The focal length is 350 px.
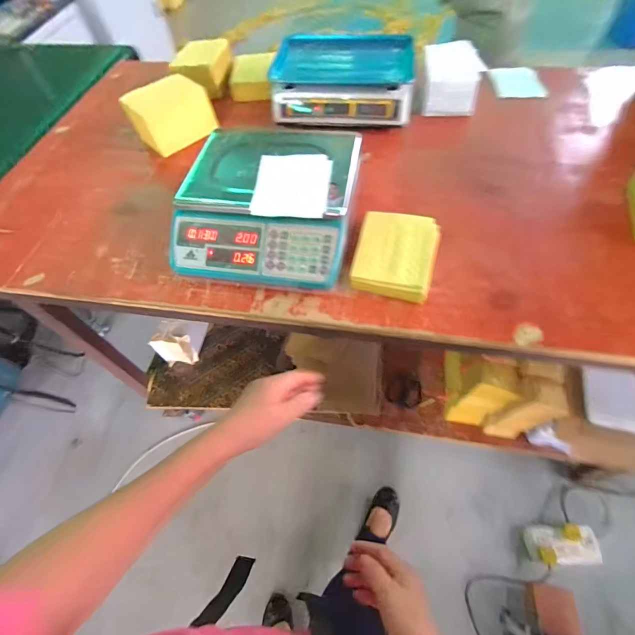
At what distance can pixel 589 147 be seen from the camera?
2.480 feet

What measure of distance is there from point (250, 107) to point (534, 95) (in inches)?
28.02

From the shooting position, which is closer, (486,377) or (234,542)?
(486,377)

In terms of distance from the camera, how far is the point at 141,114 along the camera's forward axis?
2.500ft

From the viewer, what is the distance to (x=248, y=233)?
585mm

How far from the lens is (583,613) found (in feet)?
3.340

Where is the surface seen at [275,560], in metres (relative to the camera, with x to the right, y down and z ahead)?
(-0.138, 0.800, 1.158)

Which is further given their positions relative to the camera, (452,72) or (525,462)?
(525,462)

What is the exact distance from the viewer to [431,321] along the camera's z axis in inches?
21.65

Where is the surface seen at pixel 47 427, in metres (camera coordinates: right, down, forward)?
(-0.962, 0.392, 1.254)

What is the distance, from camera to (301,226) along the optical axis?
0.573m

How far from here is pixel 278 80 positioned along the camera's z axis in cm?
80.8

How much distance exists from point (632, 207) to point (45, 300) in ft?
3.874

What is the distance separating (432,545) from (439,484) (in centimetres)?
18.6

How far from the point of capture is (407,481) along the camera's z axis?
121.7cm

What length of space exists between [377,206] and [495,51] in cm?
207.2

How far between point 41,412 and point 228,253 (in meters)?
1.123

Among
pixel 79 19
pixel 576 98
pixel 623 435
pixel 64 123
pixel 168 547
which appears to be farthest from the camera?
pixel 79 19

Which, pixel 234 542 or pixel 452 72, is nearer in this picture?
pixel 452 72

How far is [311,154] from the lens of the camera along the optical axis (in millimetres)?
621

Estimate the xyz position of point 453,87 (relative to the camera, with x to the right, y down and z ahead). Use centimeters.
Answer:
(31.1, -52.5, 80.3)

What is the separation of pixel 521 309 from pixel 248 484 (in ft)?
3.640

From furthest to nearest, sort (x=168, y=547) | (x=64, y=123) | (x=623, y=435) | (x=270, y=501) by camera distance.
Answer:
(x=270, y=501) → (x=168, y=547) → (x=64, y=123) → (x=623, y=435)
